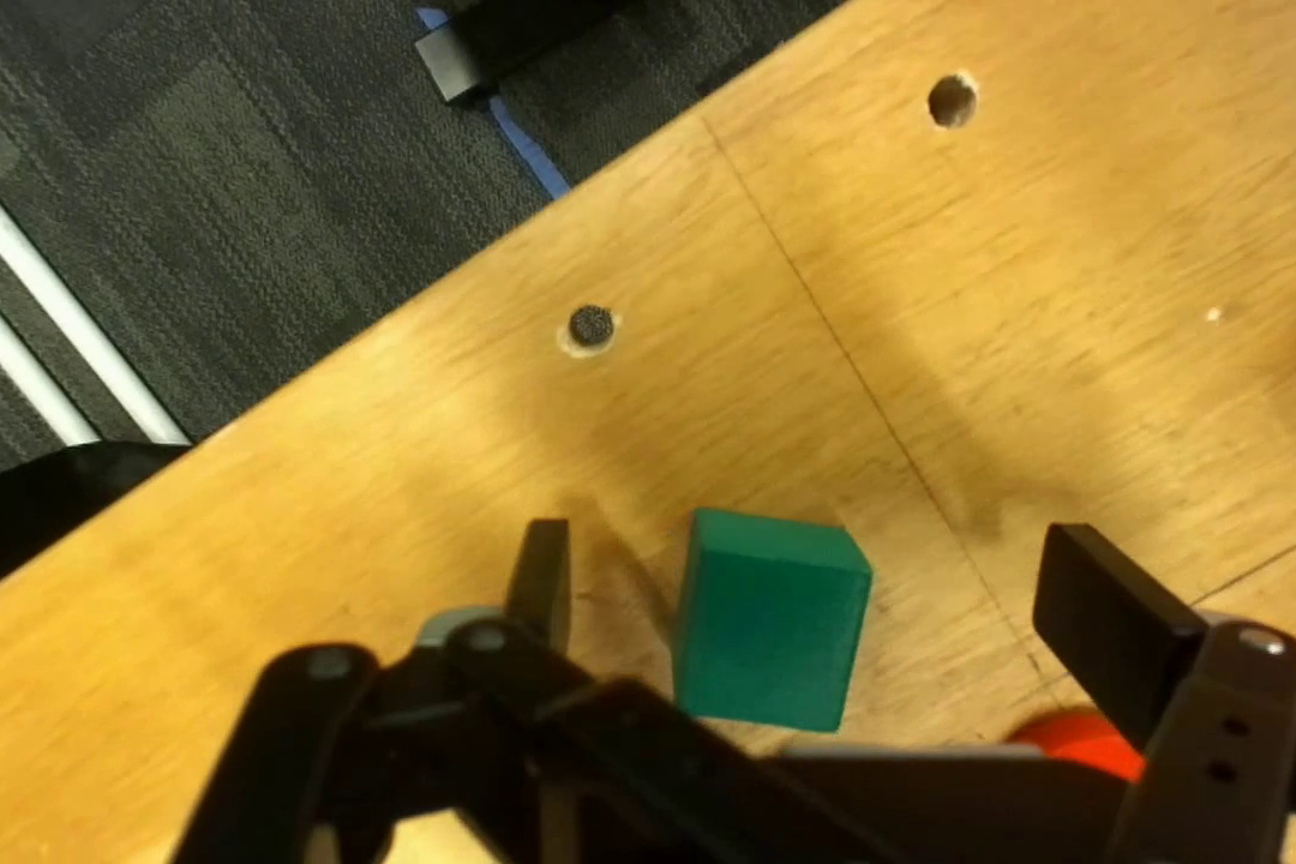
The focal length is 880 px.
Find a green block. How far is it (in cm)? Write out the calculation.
Location: (772, 629)
Opposite edges: (756, 724), (785, 520)
Size in the image = √((785 − 756)² + (724 − 520)²) = 206 px
Actual size ≈ 3.9 cm
Distance = focal length × actual size / size in the image = 880 × 3.9 / 206 = 16.7 cm
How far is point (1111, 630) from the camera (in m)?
0.136
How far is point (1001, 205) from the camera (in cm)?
16.8
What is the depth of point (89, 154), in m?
1.001
